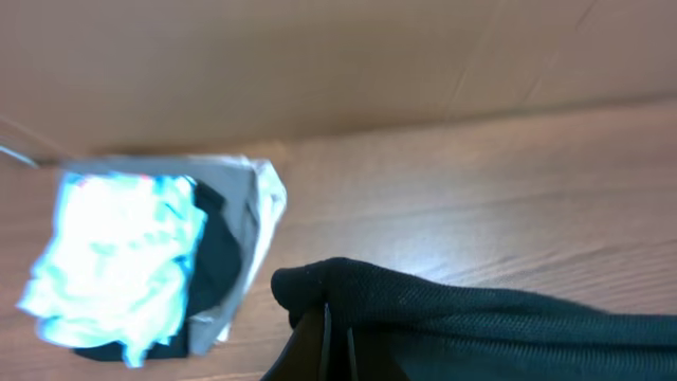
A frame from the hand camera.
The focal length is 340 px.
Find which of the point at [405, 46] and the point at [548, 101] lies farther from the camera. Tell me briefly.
Farther: the point at [548, 101]
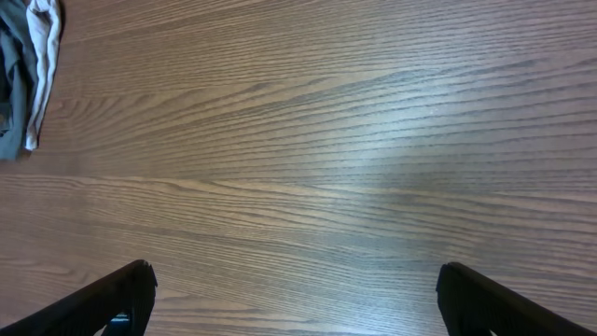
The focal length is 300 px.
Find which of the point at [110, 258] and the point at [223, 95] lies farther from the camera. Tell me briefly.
Farther: the point at [110, 258]
